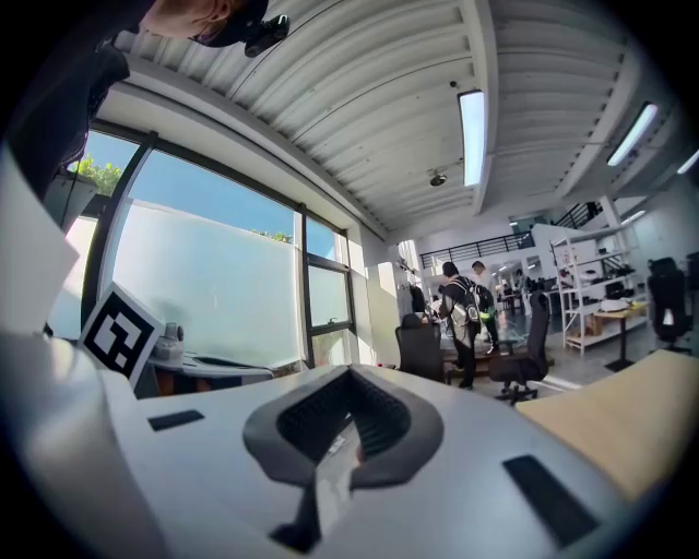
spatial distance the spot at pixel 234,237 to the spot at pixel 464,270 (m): 6.9
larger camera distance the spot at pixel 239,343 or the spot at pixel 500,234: spot at pixel 500,234
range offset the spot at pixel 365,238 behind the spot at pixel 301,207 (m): 0.8
